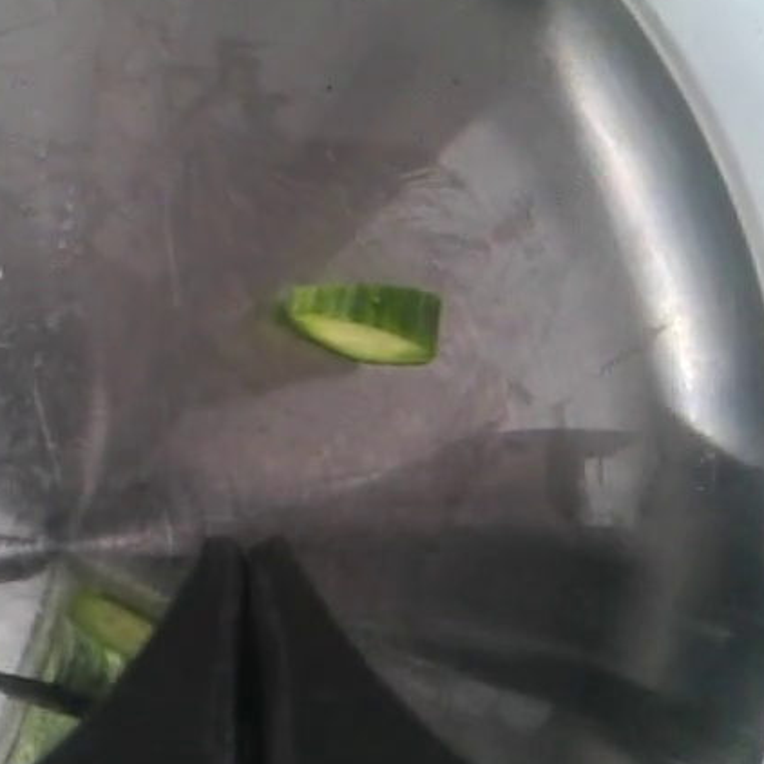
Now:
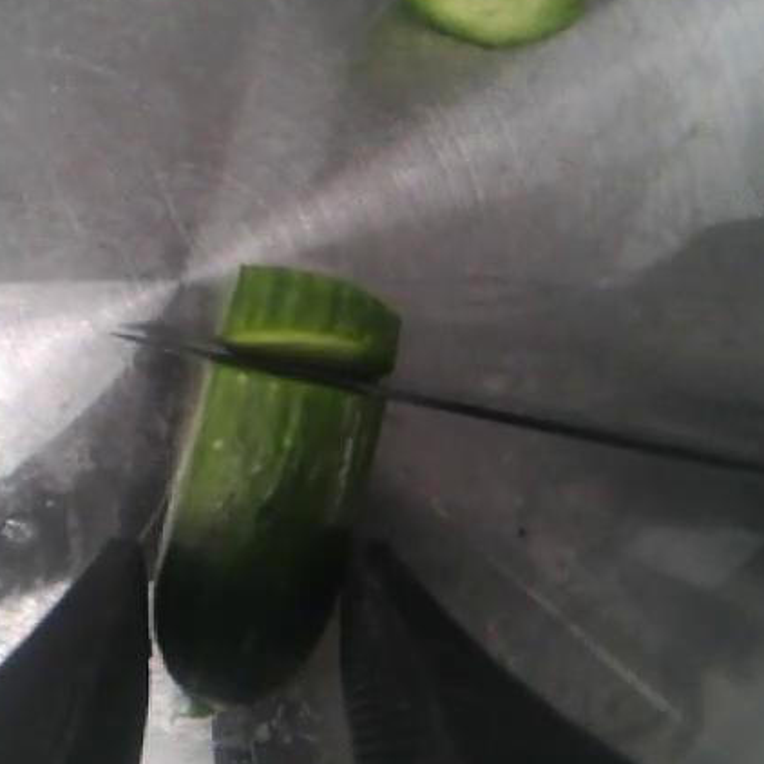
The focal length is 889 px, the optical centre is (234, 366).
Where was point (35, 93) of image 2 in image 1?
out of view
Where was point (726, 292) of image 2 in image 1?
[522, 578]
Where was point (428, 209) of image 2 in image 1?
[289, 491]
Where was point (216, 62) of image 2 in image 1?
[115, 347]
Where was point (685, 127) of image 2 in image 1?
[501, 438]
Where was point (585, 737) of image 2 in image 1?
on the gripper
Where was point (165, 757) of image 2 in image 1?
out of view
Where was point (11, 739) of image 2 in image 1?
on the gripper
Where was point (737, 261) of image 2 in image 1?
[532, 553]
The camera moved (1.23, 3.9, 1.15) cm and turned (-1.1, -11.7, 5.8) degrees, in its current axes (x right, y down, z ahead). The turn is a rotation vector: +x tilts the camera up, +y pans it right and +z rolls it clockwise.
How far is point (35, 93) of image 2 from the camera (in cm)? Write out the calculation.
Match in image 1: out of view, so can't triangulate
Estimated depth ≈ 12.8 cm
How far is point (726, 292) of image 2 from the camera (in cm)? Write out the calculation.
Match in image 1: (522, 578)
Lens distortion: small
With the camera's turn undone = (522, 578) rotated by (1.1, 11.7, -5.8) degrees = (760, 537)
Disparity in y = 537 - 292 = 245 px
Pixels from centre = 537 - 366 = 171 px
Depth = (focal length * move down - pixels from centre * move ahead) / disparity = (889 * 3.9 - 171 * 1.15) / 245 = (3467.1 - 196.65) / 245 = 3270.45 / 245 = 13.3 cm
